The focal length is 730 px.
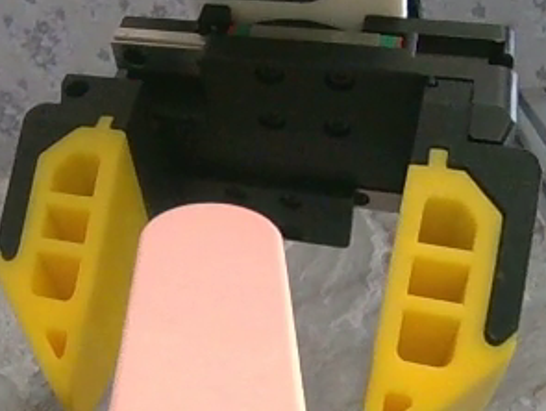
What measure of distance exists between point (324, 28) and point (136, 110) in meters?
0.051

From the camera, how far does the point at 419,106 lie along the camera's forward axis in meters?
0.169

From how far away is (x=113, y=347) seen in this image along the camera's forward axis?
0.549ft

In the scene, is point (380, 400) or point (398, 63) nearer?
point (380, 400)

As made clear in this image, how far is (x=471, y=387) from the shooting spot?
14.0 centimetres

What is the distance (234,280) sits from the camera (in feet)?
0.325

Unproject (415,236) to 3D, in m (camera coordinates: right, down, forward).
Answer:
(0.028, 0.006, 0.149)

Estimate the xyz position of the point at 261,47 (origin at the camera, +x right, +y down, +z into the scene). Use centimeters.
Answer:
(-0.3, -3.7, 17.2)

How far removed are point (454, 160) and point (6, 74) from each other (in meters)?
0.641

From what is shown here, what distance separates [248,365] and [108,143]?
92mm

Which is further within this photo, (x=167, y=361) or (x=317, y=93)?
(x=317, y=93)

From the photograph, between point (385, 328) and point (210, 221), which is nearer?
point (210, 221)

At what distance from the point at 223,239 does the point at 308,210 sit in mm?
95

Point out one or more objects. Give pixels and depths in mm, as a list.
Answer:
- stapler (200, 393): 80 mm

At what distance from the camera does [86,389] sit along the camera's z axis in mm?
153

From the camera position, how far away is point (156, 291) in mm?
96

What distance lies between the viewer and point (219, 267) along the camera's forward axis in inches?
4.00

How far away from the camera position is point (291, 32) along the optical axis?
0.181 meters
